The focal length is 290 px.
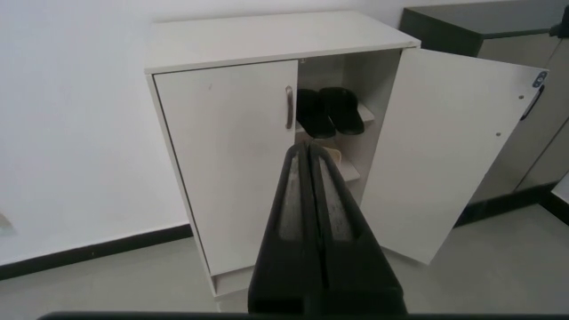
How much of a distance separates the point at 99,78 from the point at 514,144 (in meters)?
1.132

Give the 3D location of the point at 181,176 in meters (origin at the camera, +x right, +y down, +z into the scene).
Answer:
(-0.189, 0.024, 0.546)

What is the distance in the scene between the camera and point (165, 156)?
81.2cm

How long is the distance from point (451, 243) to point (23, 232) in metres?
1.382

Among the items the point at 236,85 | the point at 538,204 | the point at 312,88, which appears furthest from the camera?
the point at 538,204

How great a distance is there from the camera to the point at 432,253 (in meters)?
0.797

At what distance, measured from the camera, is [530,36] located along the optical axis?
0.613 metres

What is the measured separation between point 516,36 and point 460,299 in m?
0.772

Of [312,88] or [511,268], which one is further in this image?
[511,268]

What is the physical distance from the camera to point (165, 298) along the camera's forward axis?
0.895 m

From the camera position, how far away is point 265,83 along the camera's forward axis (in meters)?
0.488

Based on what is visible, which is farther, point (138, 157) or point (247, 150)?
point (138, 157)

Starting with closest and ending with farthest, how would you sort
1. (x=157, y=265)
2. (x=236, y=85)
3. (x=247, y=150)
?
(x=236, y=85), (x=247, y=150), (x=157, y=265)

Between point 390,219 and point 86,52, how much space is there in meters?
0.830

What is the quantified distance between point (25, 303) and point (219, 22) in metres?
0.991

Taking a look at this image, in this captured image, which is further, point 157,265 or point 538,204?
point 538,204

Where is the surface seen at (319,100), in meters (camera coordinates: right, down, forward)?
(0.091, -0.159, 0.728)

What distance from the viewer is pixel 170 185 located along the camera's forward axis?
0.879 metres

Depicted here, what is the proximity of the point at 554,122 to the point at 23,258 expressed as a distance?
166.3 centimetres

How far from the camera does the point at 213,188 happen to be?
1.945ft

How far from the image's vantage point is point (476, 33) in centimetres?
58.3

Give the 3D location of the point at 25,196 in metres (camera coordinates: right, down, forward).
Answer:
(-0.683, 0.088, 0.775)

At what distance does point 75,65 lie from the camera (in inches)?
24.52
